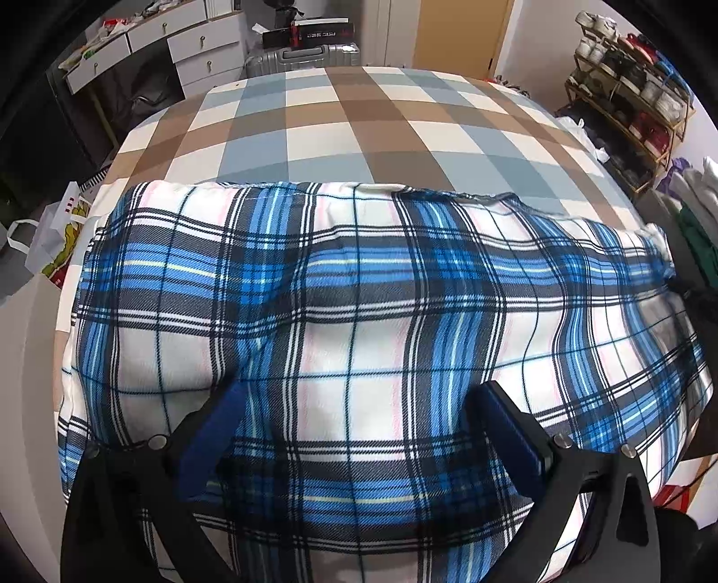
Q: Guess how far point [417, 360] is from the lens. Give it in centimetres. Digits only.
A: 11
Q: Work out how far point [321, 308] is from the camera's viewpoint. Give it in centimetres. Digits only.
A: 11
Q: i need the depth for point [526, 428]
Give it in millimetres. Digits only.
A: 74
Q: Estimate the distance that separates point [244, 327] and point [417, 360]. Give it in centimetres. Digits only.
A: 7
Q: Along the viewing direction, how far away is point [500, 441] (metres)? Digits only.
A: 0.09
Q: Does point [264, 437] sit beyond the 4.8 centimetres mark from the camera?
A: yep
